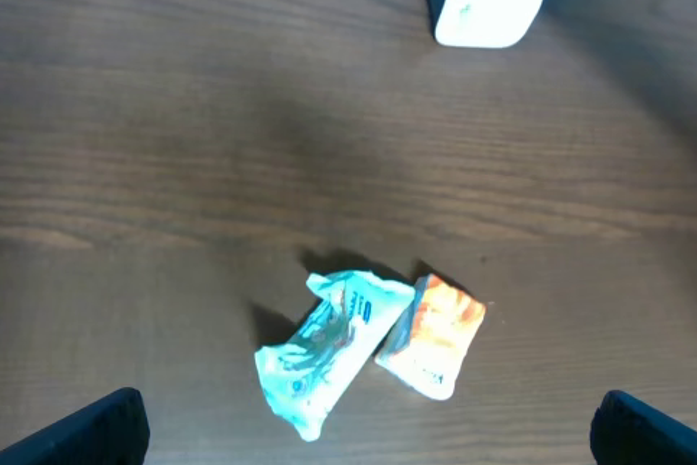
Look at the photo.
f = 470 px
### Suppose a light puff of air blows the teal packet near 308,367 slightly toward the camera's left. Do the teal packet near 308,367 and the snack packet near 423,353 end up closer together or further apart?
Further apart

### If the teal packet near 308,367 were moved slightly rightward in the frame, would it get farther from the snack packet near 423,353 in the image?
No

